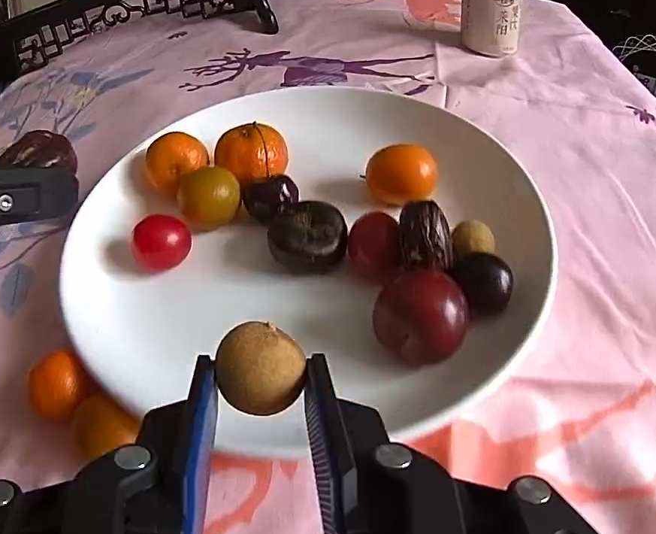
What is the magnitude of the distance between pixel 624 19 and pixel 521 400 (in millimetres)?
2579

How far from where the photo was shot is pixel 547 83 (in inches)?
14.53

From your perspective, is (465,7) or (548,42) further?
(548,42)

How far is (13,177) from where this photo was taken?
0.12 m

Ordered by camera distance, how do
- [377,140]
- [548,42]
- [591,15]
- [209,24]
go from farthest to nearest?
1. [591,15]
2. [209,24]
3. [548,42]
4. [377,140]

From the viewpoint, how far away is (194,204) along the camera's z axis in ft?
0.79

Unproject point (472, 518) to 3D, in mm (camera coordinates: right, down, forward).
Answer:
(27, 44, 71)

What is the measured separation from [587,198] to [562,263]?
0.227 feet

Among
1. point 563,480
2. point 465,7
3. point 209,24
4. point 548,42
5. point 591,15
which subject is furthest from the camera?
point 591,15

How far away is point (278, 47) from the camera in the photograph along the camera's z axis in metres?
0.45

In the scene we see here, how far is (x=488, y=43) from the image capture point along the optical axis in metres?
0.42

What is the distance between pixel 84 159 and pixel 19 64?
319 mm

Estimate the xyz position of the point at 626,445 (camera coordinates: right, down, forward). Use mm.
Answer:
(137, 80, 166)

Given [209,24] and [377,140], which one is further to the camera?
[209,24]

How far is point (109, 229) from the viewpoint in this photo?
0.807 ft

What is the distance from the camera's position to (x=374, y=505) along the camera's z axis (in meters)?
0.07

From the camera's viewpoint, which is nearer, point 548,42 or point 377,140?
point 377,140

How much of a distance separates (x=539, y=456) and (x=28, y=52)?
68.1cm

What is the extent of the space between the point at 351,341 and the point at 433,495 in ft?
0.47

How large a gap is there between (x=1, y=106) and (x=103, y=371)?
0.49 metres

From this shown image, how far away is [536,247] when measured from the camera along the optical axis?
211mm

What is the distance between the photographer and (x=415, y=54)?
421mm

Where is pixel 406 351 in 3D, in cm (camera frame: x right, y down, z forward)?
(3.3, 3.5, 18.8)
